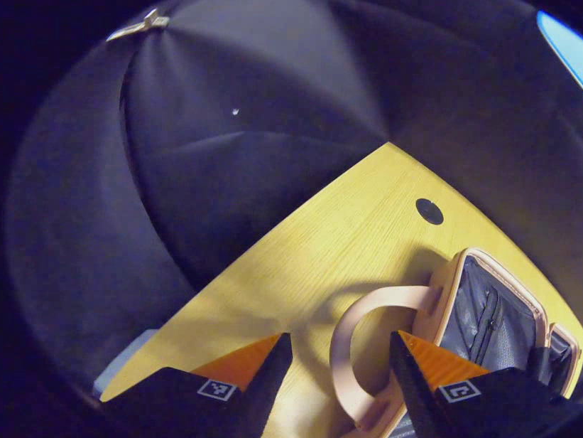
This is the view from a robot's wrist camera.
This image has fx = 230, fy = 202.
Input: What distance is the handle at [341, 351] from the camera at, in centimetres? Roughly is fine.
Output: 13 cm
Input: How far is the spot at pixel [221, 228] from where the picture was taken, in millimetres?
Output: 425 mm
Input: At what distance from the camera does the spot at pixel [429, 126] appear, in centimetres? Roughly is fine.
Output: 31 cm
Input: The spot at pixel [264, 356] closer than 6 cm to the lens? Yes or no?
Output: no
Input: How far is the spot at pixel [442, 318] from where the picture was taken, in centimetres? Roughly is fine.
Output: 13 cm
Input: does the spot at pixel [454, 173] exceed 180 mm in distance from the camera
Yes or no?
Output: yes
